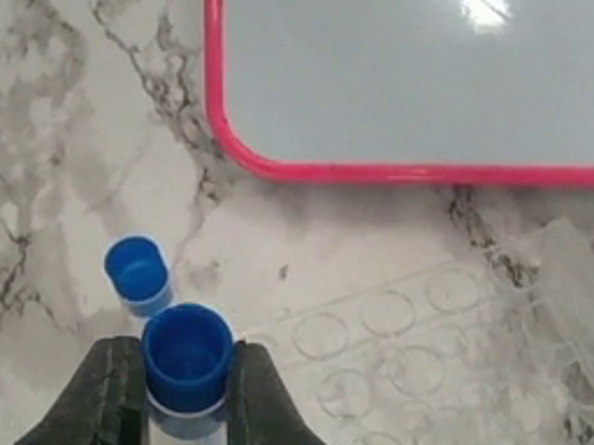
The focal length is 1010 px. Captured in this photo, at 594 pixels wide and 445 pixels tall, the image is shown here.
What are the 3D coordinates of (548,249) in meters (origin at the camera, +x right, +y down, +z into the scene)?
(0.078, 0.008, 0.321)

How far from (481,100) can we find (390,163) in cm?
3.3

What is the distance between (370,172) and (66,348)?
109mm

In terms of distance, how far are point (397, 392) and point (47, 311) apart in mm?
113

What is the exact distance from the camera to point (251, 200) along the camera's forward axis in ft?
1.117

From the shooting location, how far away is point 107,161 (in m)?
0.356

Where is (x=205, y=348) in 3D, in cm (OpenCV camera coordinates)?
(-1.3, 1.8, 13.9)

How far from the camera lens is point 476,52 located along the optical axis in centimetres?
30.6

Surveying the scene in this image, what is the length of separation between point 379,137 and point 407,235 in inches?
1.36

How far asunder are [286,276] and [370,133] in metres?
0.052

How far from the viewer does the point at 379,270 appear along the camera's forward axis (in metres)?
0.320

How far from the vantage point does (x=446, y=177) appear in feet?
1.027

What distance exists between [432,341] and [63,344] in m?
0.113

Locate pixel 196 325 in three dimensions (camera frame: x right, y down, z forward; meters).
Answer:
(-0.014, 0.014, 0.138)

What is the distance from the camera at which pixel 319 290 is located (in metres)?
0.316

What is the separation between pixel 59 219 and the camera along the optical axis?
0.341m

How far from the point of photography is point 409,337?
303mm

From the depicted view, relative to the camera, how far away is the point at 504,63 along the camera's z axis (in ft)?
1.002
